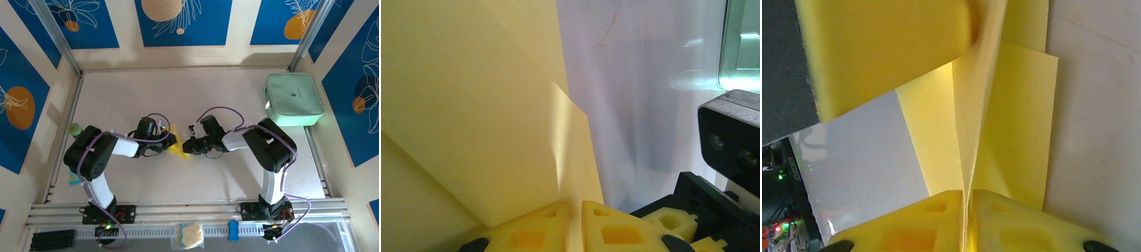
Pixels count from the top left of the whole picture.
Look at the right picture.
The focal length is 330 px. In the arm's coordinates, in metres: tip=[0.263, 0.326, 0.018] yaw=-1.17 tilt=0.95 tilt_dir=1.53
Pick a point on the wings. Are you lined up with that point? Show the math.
Wings: at (1023, 130)
Spot straight below the gripper: (995, 196)
Offset right in the picture ≈ 0.012 m
Offset up in the picture ≈ 0.023 m
Picture right, in the arm's axes = (cos(yaw), sin(yaw)) = (cos(-1.17), sin(-1.17)) = (0.390, -0.921)
Picture up, in the arm's axes = (-sin(yaw), cos(yaw)) = (0.921, 0.390)
Move = offset right × picture right + offset up × picture up = 0.012 × (0.390, -0.921) + 0.023 × (0.921, 0.390) = (0.026, -0.002) m
Goal = tip + move = (0.263, 0.326) + (0.026, -0.002) = (0.289, 0.324) m
Distance to move = √(0.026² + (-0.002)²) = 0.026 m
Lined up (within 0.02 m)? 0.026 ≥ 0.02, so no
